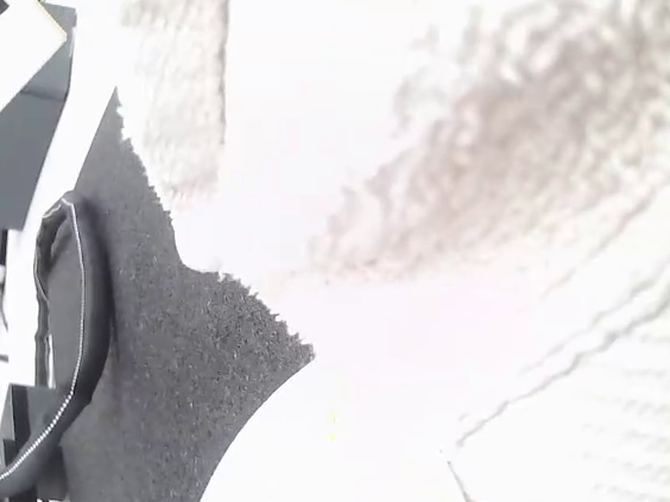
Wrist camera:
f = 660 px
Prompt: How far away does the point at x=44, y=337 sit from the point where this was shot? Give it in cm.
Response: 47.3 cm.

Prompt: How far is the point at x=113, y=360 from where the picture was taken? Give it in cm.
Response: 28.5 cm.

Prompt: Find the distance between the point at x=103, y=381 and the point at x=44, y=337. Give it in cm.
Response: 21.6 cm.

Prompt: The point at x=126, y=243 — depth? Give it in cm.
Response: 28.9 cm.

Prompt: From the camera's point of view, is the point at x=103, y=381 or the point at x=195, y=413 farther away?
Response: The point at x=103, y=381.

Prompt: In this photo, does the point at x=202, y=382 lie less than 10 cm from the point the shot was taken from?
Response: Nope.

